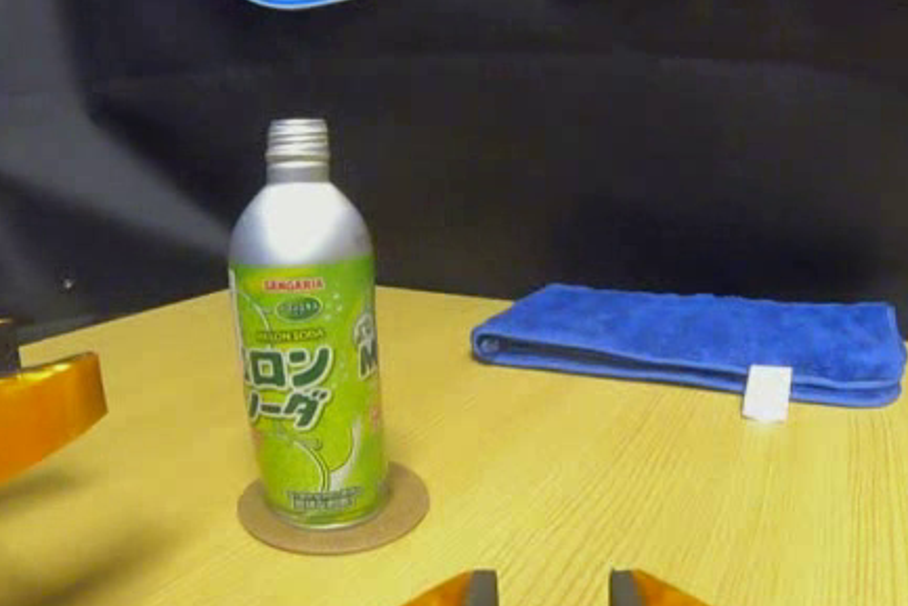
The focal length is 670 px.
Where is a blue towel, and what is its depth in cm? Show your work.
Location: (653, 336)
Edges: (472, 332), (904, 356)
Size in the image = √((904 - 472)² + (356 - 332)²) = 433 px
Real size ≈ 37.8 cm
Distance from the camera = focal length · real size / size in the image = 670 · 37.8 / 433 = 58.5 cm
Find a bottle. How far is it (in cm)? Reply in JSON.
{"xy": [298, 248], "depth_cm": 27.0}
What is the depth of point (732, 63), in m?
0.568
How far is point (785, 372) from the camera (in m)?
0.494
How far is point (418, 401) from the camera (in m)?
0.488
